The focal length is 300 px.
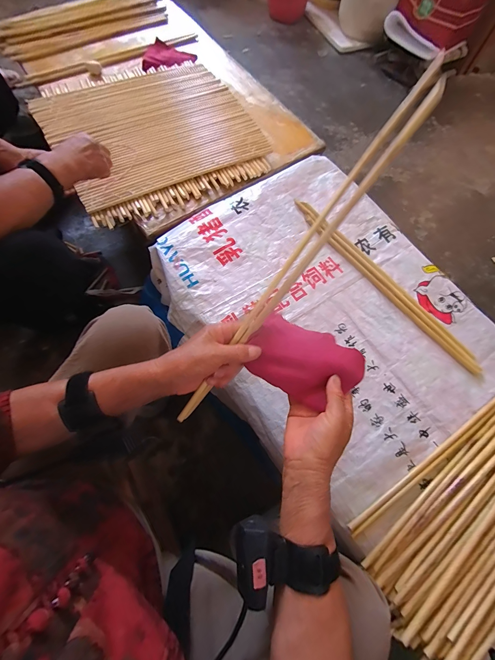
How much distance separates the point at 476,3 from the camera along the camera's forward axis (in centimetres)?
98.5

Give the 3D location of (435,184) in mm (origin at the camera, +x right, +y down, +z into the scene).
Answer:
(667, -516, 1053)

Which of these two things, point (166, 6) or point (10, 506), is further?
point (166, 6)

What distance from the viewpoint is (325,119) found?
1098 millimetres

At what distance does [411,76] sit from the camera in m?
1.159

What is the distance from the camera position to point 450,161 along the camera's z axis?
1.093 m

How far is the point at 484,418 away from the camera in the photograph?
1.610ft

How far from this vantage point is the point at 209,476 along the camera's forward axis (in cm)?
68.3

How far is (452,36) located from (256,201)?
1.219 metres

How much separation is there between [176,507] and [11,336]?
0.592m

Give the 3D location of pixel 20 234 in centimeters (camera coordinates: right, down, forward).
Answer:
(-32.4, -13.7, 42.4)

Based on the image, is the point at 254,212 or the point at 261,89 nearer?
the point at 254,212

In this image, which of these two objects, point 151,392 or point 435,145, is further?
point 435,145

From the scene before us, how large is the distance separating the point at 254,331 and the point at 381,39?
4.957 ft

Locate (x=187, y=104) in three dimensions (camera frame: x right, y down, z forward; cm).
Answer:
(-15.7, -59.0, 77.5)

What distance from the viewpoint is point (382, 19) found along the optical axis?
3.732ft

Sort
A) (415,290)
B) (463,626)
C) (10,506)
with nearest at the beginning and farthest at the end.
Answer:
(10,506) < (463,626) < (415,290)

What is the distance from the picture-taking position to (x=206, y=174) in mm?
698

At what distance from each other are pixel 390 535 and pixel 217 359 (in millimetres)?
362

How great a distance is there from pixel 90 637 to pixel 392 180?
1.310m

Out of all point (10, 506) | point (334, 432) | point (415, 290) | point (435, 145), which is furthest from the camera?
point (435, 145)

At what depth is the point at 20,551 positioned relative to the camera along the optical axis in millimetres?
207

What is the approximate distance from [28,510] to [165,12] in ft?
4.331
